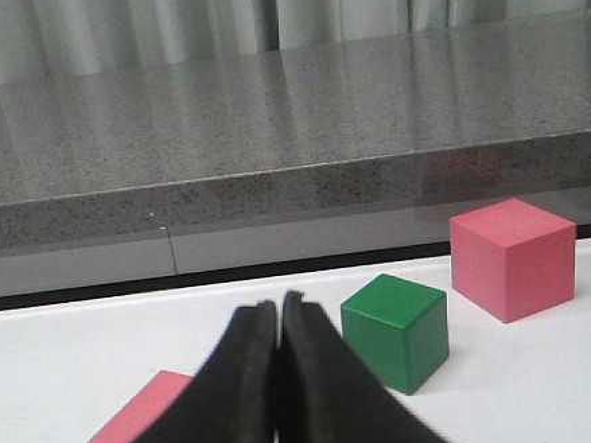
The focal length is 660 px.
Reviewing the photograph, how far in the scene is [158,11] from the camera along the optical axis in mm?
1057

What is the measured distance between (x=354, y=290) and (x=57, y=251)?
24.6 centimetres

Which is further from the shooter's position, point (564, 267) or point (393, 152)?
point (393, 152)

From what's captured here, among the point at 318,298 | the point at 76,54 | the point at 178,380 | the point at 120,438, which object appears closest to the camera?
the point at 120,438

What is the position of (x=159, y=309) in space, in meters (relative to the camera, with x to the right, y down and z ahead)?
(-0.110, 0.070, 0.536)

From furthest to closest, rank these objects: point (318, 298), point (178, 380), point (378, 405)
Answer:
point (318, 298), point (178, 380), point (378, 405)

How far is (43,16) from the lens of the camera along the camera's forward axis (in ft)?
3.504

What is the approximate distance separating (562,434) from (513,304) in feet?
0.349

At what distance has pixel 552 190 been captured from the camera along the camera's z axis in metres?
0.530

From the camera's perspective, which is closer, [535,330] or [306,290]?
[535,330]

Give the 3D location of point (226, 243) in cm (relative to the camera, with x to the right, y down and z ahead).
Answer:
(-5.7, 1.8, 55.3)

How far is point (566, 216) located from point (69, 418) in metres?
0.400

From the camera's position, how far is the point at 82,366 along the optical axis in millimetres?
475

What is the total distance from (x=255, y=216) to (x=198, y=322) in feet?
0.314

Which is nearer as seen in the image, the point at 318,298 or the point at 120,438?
the point at 120,438

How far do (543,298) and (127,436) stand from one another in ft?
0.969

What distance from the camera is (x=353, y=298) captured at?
0.426 m

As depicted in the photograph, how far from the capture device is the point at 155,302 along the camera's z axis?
1.789 feet

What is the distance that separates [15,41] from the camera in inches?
42.02

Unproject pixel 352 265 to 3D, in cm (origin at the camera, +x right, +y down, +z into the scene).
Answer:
(4.8, 3.8, 56.5)

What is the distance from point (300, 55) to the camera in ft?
3.293

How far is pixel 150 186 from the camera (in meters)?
0.522

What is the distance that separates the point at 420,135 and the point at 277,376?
47.7 cm
